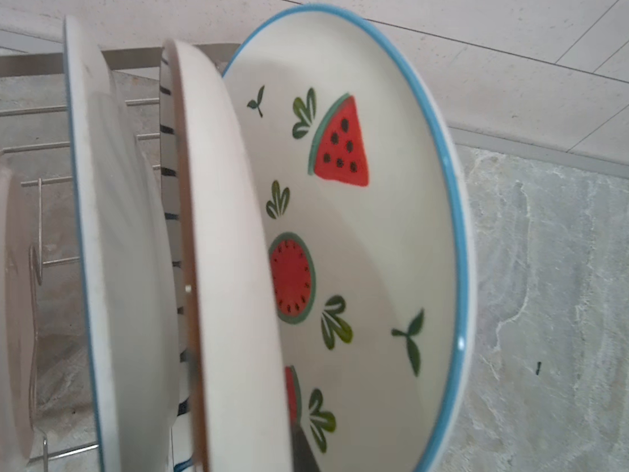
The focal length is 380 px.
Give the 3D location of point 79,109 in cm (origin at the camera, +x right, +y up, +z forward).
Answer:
(-5.2, 2.6, 7.5)

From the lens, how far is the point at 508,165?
0.424 m

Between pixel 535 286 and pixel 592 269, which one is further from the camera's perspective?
pixel 592 269

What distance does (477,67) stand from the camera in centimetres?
39.1

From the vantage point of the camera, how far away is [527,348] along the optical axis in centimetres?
34.7

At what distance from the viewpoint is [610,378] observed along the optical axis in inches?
14.18

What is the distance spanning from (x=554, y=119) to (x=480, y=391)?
0.288 metres

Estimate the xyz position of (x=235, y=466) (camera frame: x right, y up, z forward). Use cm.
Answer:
(-1.2, -3.3, 5.7)

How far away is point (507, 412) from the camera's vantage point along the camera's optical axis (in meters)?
0.318

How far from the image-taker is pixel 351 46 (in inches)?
5.03

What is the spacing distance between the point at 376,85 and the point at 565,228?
0.364m

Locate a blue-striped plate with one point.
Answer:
[231, 229]

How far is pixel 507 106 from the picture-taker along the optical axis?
0.432 m

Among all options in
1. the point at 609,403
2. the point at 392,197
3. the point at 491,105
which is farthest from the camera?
the point at 491,105

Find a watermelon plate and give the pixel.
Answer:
(362, 229)

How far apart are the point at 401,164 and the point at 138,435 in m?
0.095

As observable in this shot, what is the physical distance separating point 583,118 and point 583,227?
0.111 meters

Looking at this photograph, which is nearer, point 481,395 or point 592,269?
point 481,395

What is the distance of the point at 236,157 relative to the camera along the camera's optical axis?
3.00 inches
